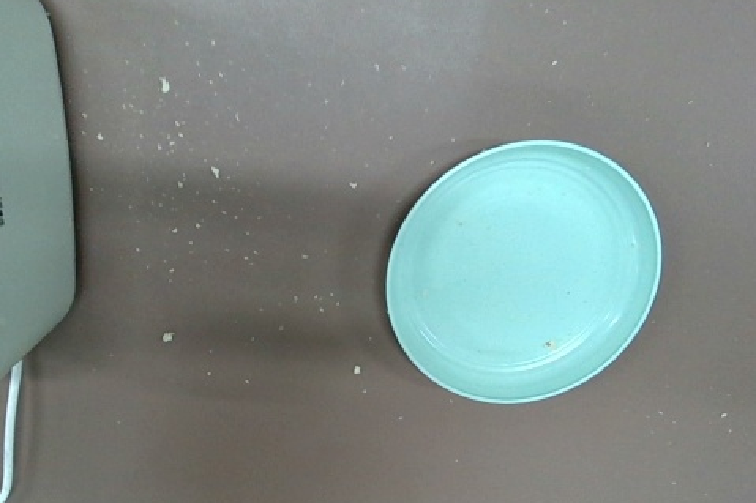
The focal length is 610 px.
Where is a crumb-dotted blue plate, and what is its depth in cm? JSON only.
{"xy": [526, 262], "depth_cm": 45.8}
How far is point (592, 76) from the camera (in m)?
0.414
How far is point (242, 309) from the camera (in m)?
0.474
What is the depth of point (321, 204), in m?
0.445
